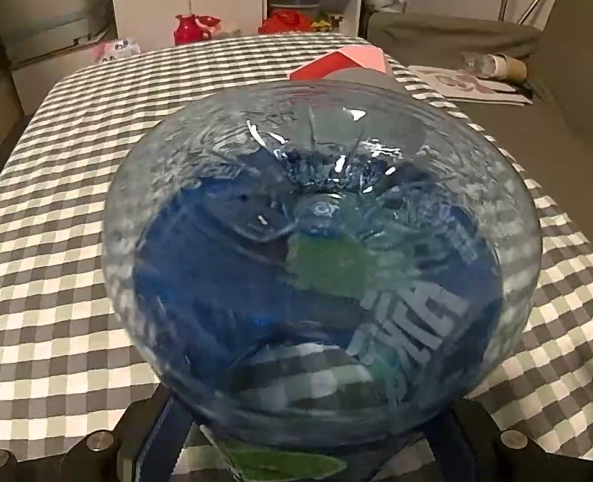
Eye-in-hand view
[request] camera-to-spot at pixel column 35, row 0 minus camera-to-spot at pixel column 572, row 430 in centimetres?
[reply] Approximately 100.9 centimeters.
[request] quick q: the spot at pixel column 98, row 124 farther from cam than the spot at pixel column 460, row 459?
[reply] yep
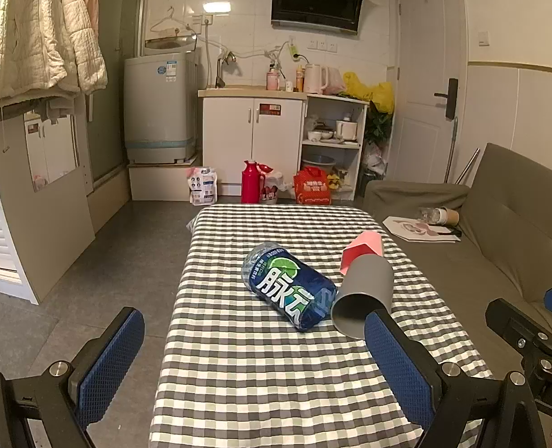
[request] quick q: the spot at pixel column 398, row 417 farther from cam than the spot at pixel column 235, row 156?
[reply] nope
